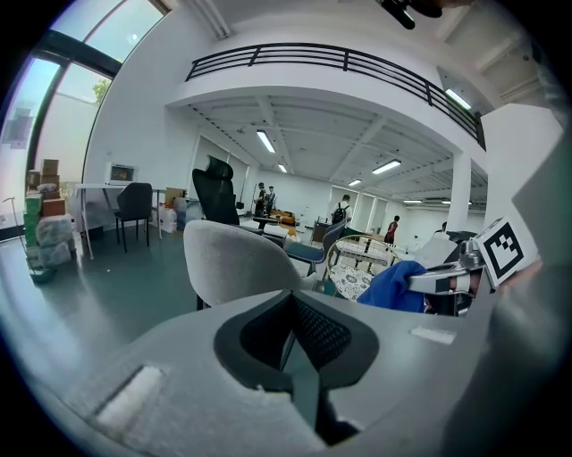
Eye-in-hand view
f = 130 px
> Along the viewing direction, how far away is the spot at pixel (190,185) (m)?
3.040 m
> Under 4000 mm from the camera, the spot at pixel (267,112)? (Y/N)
Y
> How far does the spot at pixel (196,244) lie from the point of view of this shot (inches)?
10.2 in
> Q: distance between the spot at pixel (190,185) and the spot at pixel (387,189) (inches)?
249.9 in
